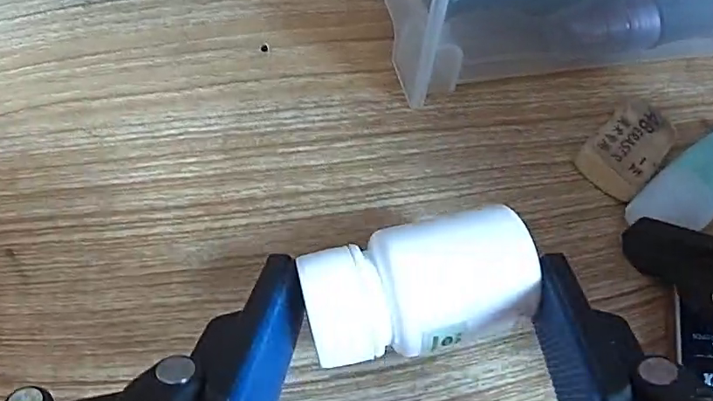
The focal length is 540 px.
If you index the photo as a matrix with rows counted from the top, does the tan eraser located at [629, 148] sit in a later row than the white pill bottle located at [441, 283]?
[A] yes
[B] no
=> B
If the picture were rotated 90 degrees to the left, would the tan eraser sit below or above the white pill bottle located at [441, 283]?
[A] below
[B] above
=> B
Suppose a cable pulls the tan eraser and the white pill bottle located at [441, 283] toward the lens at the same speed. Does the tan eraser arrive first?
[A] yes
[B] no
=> B
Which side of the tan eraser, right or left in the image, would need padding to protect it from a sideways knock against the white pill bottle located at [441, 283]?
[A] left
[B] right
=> A
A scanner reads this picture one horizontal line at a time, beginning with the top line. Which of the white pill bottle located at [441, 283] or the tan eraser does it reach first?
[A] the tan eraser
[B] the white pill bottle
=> A
